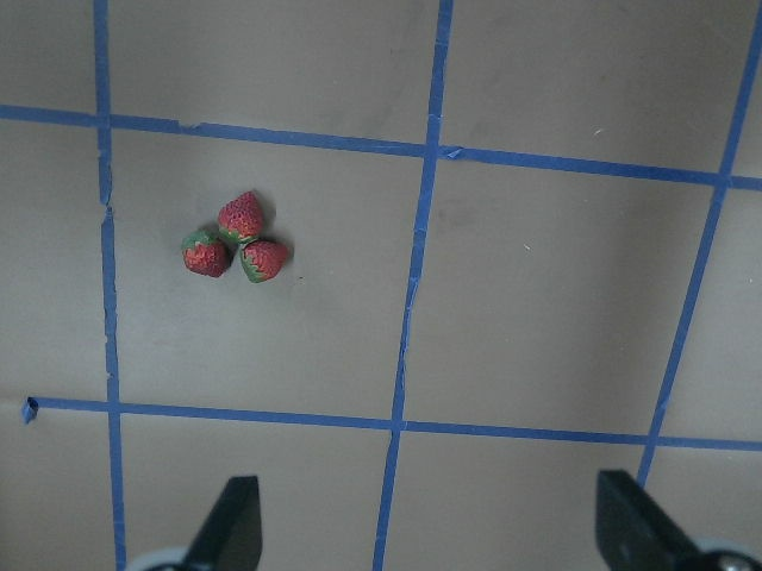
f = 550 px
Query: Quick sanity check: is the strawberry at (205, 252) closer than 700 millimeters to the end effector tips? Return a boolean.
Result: True
